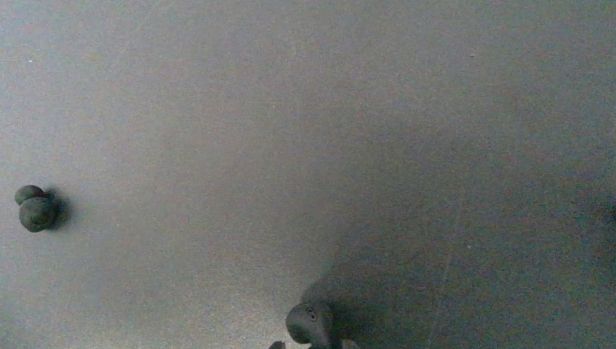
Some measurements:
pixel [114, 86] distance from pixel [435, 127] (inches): 6
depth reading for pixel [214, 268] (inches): 5
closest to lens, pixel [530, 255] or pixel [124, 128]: pixel [530, 255]
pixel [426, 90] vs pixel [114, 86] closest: pixel [426, 90]
